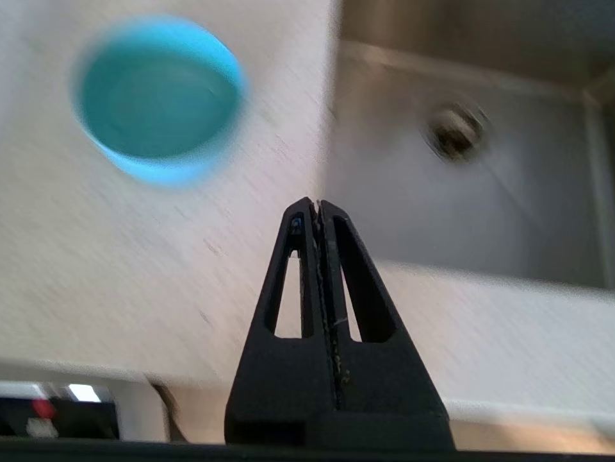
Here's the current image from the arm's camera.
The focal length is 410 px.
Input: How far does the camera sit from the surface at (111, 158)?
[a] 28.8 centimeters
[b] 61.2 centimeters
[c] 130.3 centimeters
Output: [a]
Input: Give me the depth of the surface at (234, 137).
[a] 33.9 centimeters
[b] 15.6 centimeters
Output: [a]
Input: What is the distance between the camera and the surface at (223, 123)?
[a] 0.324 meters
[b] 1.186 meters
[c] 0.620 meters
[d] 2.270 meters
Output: [a]
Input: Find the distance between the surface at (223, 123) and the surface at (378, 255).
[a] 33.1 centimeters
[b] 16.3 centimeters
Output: [a]
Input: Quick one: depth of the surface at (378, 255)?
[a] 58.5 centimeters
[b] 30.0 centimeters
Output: [a]
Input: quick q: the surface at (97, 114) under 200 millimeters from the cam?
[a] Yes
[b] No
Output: [b]
